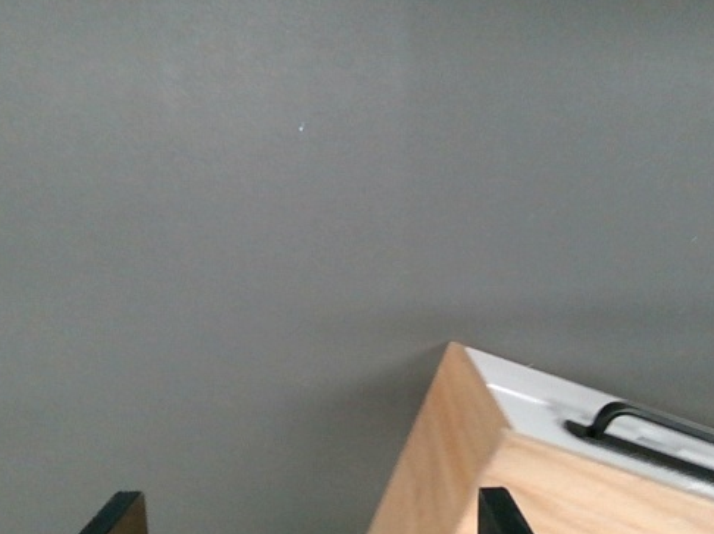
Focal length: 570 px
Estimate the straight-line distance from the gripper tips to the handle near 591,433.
0.329 m, roughly.

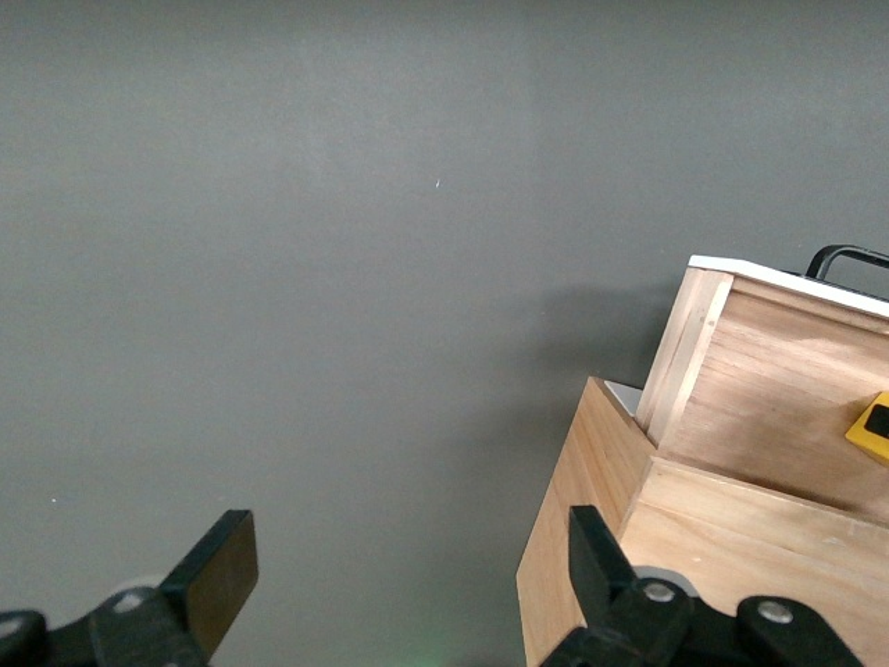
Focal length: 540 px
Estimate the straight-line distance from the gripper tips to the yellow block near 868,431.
0.424 m, roughly.

